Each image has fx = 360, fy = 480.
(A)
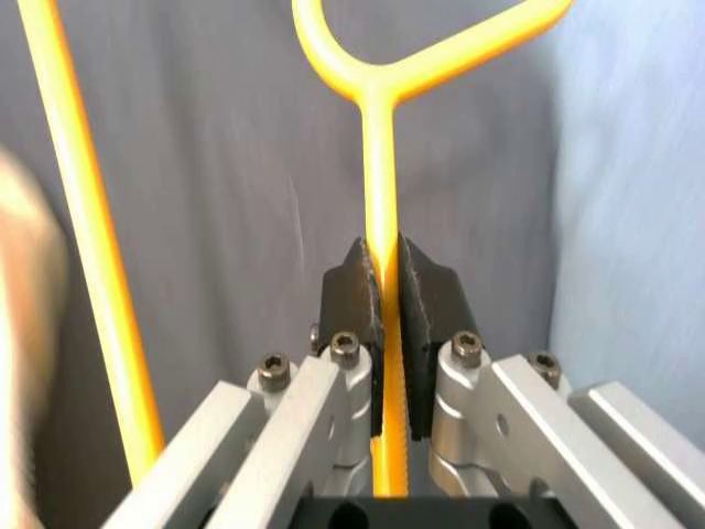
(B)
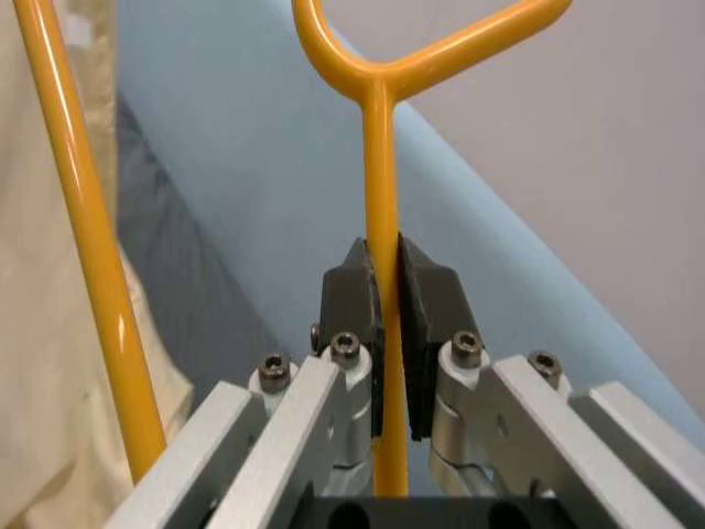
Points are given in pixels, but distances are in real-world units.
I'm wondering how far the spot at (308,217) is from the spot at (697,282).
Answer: About 578 mm
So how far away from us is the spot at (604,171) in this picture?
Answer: About 537 mm
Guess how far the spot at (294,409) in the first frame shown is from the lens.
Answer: About 68 mm
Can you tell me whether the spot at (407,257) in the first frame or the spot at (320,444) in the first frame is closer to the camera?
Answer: The spot at (320,444) in the first frame
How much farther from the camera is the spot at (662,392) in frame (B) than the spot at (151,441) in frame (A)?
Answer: 323 mm
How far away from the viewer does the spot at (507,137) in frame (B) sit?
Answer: About 597 mm
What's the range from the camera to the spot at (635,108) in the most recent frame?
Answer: About 510 mm
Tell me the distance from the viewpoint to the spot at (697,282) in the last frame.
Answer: About 496 mm
